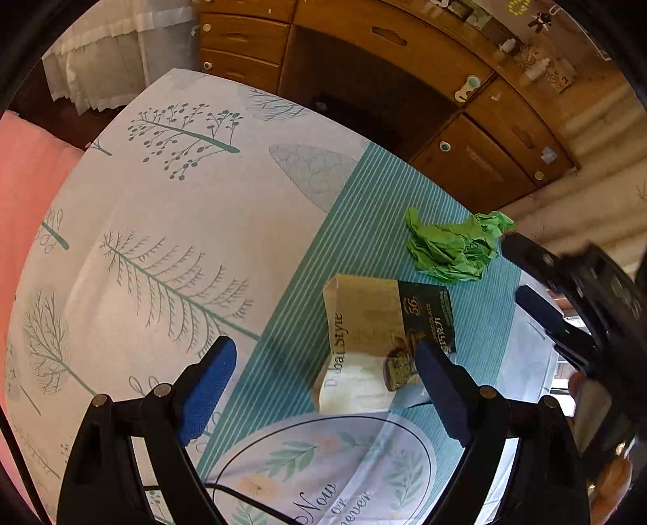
<question>camera to the surface at <344, 216> distance pls
[meters] Answer in a sentence.</question>
<answer>The distance from the camera to the surface at <344, 216> is 0.184 meters.</answer>
<question>Using depth, how far is the flattened chocolate box near <379, 339> from the white cloth near <169, 226> (meters)? Answer in a sentence.</question>
<answer>The flattened chocolate box near <379, 339> and the white cloth near <169, 226> are 0.156 meters apart.</answer>
<question>which one is more distant the crumpled green paper near <452, 248> or the flattened chocolate box near <379, 339>
Answer in a sentence.</question>
<answer>Between the crumpled green paper near <452, 248> and the flattened chocolate box near <379, 339>, the more distant from the lens is the crumpled green paper.</answer>
<question>How far is the white cloth near <169, 226> from where the picture was taken (meters)? Answer in a sentence.</question>
<answer>From the viewpoint of this photo, the white cloth near <169, 226> is 0.151 meters away.</answer>
<question>What distance separates the surface at <193, 397> from the camera (meters)? Answer in a sentence.</question>
<answer>Relative to the camera, the surface at <193, 397> sits at a depth of 0.072 meters.</answer>
<question>Which of the surface at <403, 219> and the surface at <352, 93> is at the front, depth-wise? Answer in a sentence.</question>
<answer>Of the surface at <403, 219> and the surface at <352, 93>, the lower depth value goes to the surface at <403, 219>.</answer>
